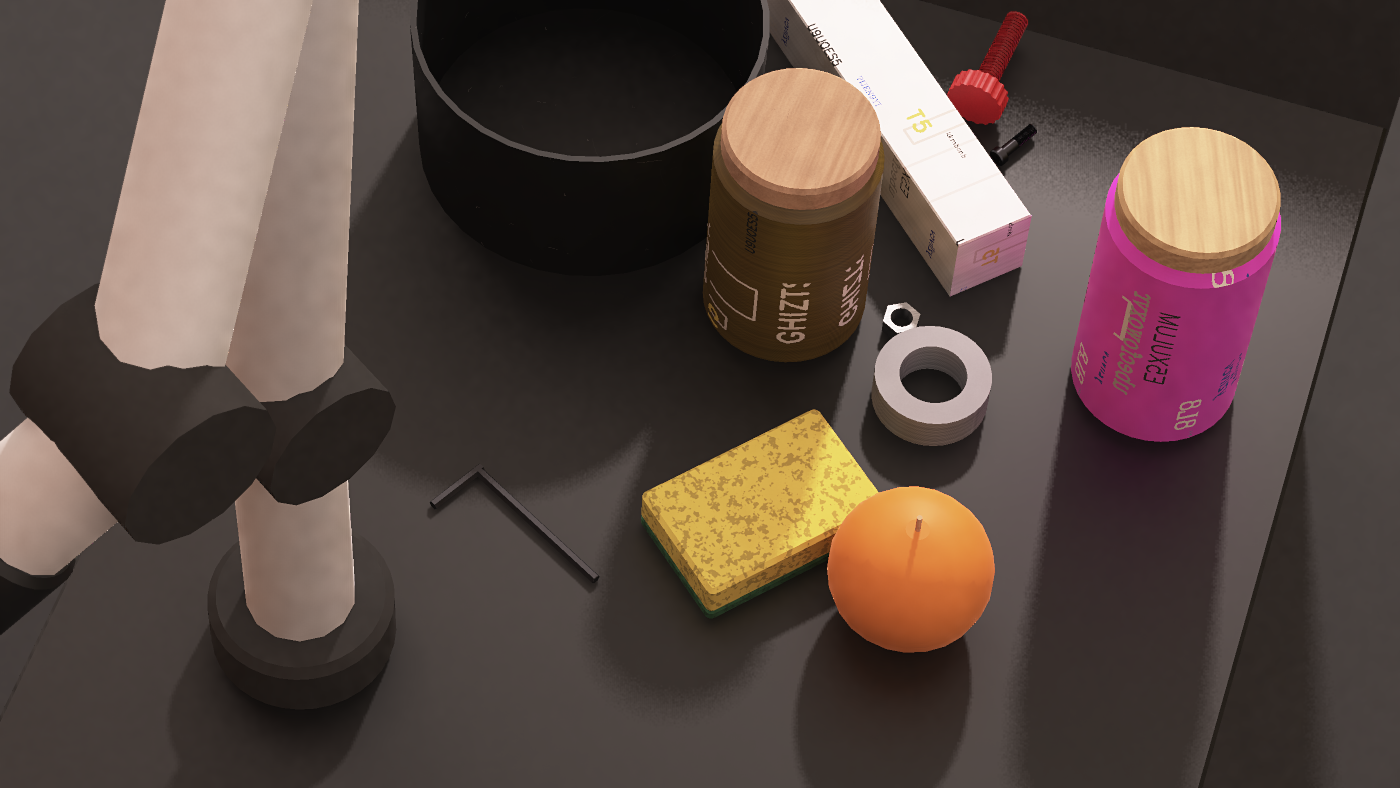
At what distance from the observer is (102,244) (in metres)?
2.807

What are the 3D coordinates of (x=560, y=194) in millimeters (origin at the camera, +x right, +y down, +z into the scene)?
(-65, -93, 1794)

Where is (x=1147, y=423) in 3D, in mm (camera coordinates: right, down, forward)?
(208, 14, 1793)

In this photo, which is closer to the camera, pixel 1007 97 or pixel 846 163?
pixel 846 163

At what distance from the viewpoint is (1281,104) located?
6.318 ft

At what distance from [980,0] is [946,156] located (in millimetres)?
669

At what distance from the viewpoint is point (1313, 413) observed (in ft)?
9.086

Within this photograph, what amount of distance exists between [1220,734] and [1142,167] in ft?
3.225

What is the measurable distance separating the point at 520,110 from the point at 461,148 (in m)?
0.102

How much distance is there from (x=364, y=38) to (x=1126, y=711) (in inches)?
20.44

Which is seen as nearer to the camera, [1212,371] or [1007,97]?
[1212,371]

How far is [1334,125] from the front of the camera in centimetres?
192.0

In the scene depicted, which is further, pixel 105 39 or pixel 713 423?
pixel 105 39

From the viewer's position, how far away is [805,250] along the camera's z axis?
1.745 m

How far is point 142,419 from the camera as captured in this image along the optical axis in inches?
50.84

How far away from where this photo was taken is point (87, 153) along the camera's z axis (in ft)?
9.355

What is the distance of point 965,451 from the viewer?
1.804 meters

